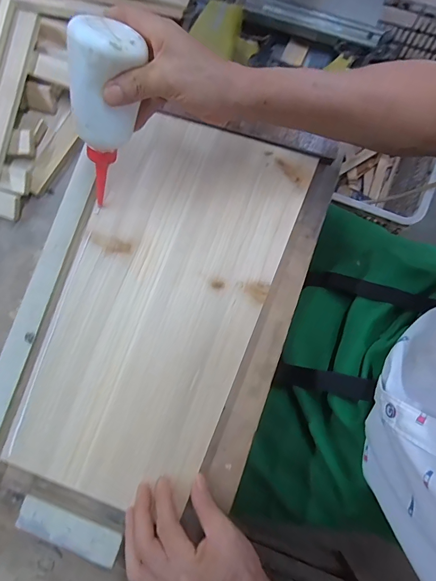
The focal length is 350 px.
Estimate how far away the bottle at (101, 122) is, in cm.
33.6
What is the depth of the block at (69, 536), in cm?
34.1
